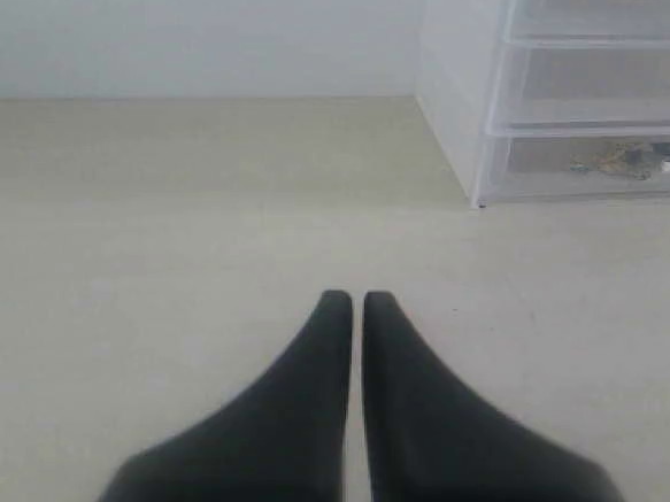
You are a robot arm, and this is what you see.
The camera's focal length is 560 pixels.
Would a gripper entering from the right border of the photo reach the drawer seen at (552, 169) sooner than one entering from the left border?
yes
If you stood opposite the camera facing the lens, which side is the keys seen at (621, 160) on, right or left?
left
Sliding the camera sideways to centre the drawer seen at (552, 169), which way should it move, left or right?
right
